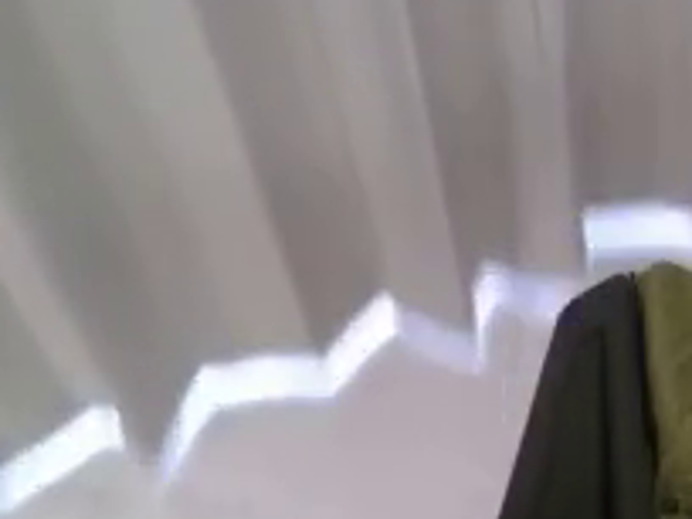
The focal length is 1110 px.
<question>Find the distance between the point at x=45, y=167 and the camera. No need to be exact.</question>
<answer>1.2 m.</answer>
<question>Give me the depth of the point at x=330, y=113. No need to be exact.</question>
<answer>1.3 m.</answer>
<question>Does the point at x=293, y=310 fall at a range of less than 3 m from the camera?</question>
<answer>Yes.</answer>
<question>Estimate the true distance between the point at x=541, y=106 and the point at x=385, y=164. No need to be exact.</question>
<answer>0.2 m.</answer>
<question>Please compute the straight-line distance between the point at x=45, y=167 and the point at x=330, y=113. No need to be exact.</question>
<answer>0.3 m.</answer>
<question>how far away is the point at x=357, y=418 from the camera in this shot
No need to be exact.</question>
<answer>1.4 m.</answer>
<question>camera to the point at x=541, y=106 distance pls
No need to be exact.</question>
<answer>1.3 m.</answer>
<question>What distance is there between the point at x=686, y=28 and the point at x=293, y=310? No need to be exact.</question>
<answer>0.6 m.</answer>
